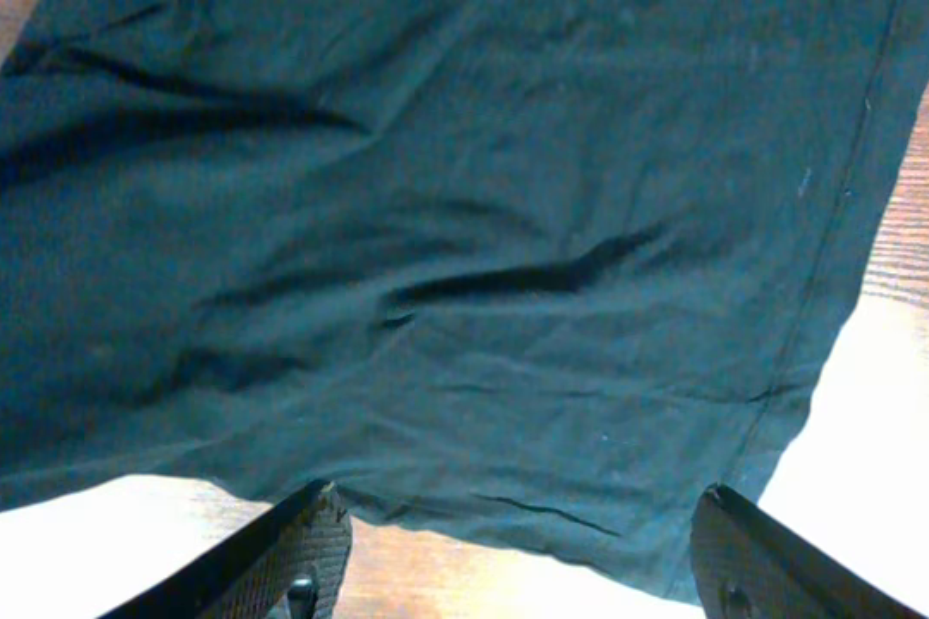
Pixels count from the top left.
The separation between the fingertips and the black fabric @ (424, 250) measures 16.8 cm.
